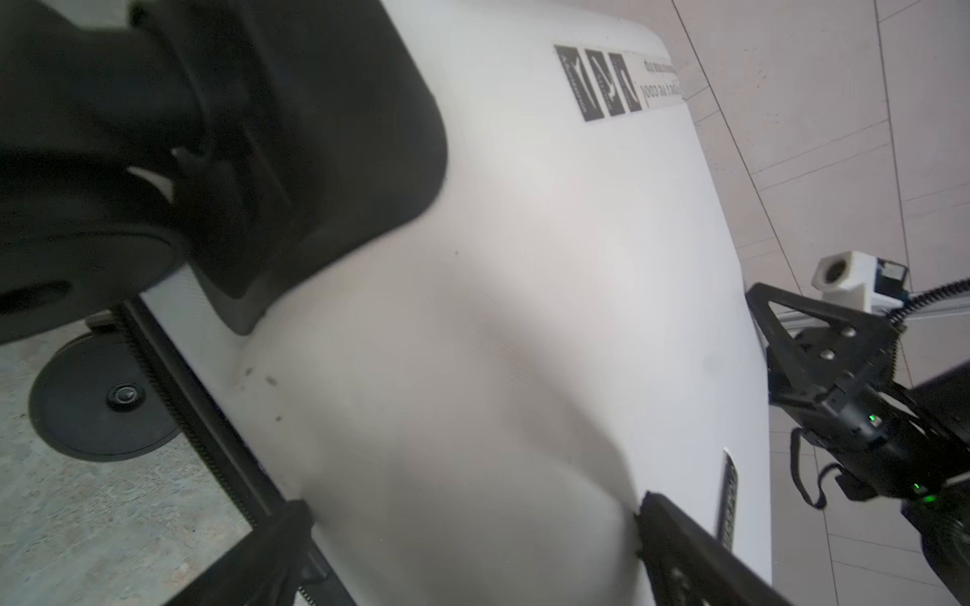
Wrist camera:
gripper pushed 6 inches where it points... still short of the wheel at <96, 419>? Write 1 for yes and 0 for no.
0

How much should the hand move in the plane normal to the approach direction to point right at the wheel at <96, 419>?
left by 7.9 inches, down by 1.5 inches

